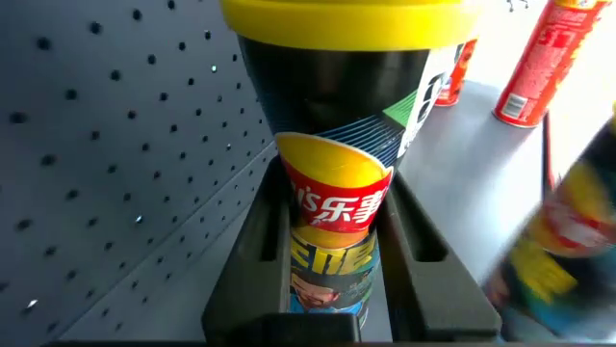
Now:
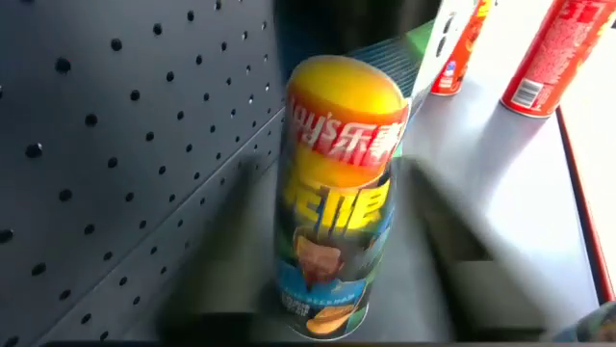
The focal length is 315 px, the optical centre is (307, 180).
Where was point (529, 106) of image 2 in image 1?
[517, 117]
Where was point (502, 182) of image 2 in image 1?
[481, 182]
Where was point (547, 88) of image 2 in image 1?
[531, 102]
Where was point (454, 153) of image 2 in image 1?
[444, 157]
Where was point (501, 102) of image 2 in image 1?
[493, 113]
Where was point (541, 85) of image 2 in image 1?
[526, 99]
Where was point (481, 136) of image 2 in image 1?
[470, 143]
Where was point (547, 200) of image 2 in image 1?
[517, 197]
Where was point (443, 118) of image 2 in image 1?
[439, 126]
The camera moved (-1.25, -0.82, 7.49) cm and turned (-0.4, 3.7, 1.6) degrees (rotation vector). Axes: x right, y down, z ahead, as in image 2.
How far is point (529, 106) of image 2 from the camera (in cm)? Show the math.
Same point in image 1: (517, 117)
Lens distortion: small
Without the rotation = (517, 117) rotated by (0.4, -3.7, -1.6) degrees = (487, 112)
Parallax in x = 487 - 529 = -42 px
Pixels from centre = 487 - 307 = 180 px
Depth = (focal length × move right - pixels from centre × move ahead) / parallax = (315 × (-1.25) - 180 × 7.49) / (-42) = (-393.75 - 1348.2) / (-42) = -1741.95 / (-42) = 41.5 cm
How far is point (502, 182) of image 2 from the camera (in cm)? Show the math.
Same point in image 1: (481, 182)
Lens distortion: small
Without the rotation = (481, 182) rotated by (0.4, -3.7, -1.6) degrees = (455, 175)
Parallax in x = 455 - 502 = -47 px
Pixels from centre = 455 - 307 = 148 px
Depth = (focal length × move right - pixels from centre × move ahead) / parallax = (315 × (-1.25) - 148 × 7.49) / (-47) = (-393.75 - 1108.52) / (-47) = -1502.27 / (-47) = 32.0 cm
